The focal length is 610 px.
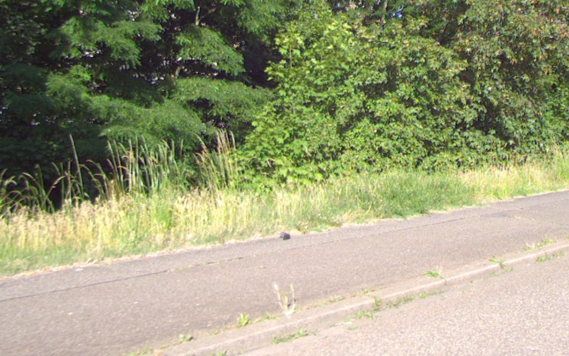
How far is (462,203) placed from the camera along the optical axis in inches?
417

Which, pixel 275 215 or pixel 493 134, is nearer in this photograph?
pixel 275 215

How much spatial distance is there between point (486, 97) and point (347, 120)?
4171mm

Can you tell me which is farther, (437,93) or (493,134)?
(493,134)

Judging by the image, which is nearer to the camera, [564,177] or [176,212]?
[176,212]

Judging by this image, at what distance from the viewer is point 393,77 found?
12.7 meters

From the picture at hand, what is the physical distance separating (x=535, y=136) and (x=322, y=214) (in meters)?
10.2

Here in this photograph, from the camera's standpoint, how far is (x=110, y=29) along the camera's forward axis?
16398mm

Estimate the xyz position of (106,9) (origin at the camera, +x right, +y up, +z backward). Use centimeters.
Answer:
(-485, 443, -1662)

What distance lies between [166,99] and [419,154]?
10.5m

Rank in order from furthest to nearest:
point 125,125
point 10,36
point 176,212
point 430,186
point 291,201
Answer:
point 10,36 > point 125,125 > point 430,186 > point 291,201 > point 176,212

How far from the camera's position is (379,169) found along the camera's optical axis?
10.7 meters

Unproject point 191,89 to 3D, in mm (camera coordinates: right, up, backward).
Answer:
(-2928, 2689, -19356)

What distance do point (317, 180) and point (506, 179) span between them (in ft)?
13.5

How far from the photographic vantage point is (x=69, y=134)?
16128 millimetres

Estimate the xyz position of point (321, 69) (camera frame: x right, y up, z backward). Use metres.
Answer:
(0.79, 2.24, -13.00)

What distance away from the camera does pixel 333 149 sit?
40.8ft

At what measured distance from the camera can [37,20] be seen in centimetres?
2030

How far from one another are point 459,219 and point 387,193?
1.23m

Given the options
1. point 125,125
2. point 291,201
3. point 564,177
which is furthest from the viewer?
point 125,125

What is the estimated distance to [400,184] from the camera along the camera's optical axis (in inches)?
392

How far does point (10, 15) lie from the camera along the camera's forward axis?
17.8 meters

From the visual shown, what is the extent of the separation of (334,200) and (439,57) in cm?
431
